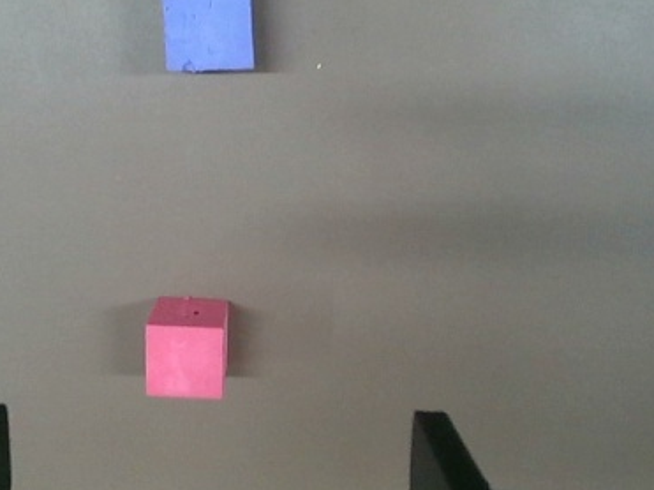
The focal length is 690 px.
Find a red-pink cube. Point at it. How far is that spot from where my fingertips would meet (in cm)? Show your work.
Where the fingertips would meet: at (211, 449), depth ≈ 16.4 cm
Red-pink cube: at (189, 348), depth ≈ 52.2 cm
Ahead = object depth - fingertip depth = 52.2 - 16.4 = 35.8 cm
Right of the fingertips ≈ -3.9 cm
Down from the fingertips ≈ 5.8 cm
Distance = sqrt(ahead^2 + right^2 + down^2) = sqrt(35.8^2 + (-3.9)^2 + 5.8^2) = 36.5 cm
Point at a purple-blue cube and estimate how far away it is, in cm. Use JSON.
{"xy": [210, 29], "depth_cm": 47.6}
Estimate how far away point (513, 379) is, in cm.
58.5
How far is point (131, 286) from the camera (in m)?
0.574
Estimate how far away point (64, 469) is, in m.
0.610
